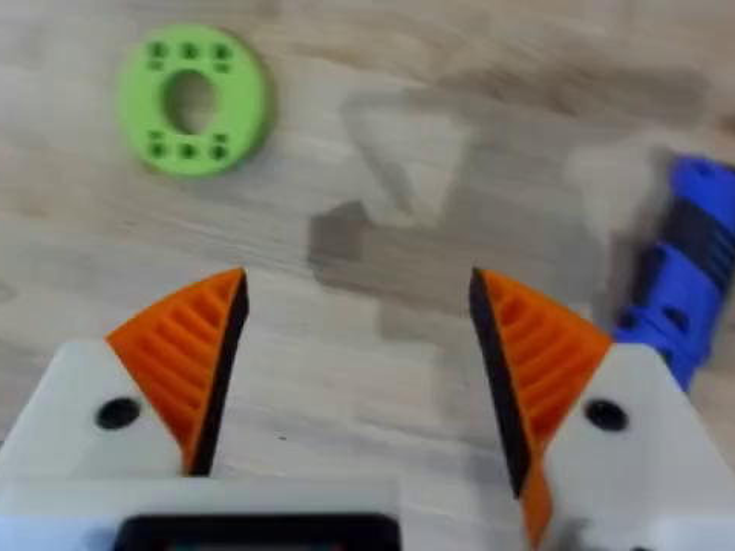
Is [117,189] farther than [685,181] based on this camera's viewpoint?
Yes

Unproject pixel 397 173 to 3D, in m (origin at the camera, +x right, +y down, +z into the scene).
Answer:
(0.018, -0.063, 0.347)

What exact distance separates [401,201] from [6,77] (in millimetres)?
264

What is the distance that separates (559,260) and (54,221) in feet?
1.08

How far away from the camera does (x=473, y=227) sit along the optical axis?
1.152ft

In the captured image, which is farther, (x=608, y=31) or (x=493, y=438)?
(x=493, y=438)

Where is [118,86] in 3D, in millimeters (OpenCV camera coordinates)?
(-156, -119, 346)

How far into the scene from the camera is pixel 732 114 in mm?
327

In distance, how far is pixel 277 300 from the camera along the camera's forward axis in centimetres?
37.0

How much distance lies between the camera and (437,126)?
339mm

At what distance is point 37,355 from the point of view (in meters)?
0.39

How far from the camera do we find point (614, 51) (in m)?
0.32

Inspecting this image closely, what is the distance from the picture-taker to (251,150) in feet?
1.14

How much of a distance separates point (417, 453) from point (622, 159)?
231 millimetres

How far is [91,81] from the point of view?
13.65 inches

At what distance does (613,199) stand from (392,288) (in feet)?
0.47

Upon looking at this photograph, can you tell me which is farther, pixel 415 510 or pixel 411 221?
pixel 415 510

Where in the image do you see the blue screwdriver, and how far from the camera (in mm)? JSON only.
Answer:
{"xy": [692, 276], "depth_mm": 312}
